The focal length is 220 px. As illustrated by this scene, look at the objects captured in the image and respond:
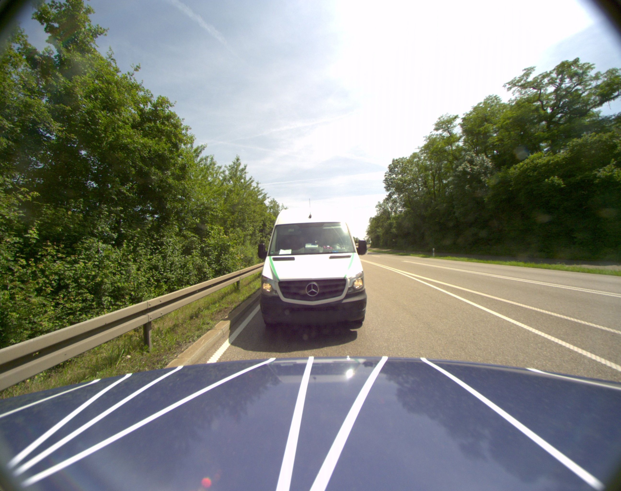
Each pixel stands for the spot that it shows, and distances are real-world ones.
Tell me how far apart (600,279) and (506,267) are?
466 centimetres

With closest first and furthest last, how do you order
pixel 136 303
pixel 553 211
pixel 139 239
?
pixel 136 303
pixel 139 239
pixel 553 211

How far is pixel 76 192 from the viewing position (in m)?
5.28

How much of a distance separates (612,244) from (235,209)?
25930 mm

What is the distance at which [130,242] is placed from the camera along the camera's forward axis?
6.07m

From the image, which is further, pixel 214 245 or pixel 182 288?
pixel 214 245

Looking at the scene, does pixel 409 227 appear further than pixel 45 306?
Yes

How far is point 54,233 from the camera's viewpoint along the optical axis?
13.4ft

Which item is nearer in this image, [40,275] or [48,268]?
[40,275]

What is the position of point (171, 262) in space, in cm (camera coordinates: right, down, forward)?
(-470, 49, 732)

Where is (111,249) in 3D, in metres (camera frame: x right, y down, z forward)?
(-5.10, 0.04, 5.54)

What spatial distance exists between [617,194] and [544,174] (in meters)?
4.26

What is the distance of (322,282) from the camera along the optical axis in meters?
3.50

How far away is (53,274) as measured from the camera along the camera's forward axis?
4.05 m

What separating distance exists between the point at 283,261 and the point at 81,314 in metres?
4.21

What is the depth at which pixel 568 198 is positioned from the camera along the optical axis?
16878mm

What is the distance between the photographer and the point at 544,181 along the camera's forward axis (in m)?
17.0

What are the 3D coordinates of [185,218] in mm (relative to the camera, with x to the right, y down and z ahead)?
(-5752, -1351, 9905)

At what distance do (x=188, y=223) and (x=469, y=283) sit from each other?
1169 centimetres

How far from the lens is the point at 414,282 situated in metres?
8.97

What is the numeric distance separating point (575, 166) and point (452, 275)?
16.6m

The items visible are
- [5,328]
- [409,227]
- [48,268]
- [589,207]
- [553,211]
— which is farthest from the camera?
[409,227]

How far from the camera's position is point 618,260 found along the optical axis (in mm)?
13697
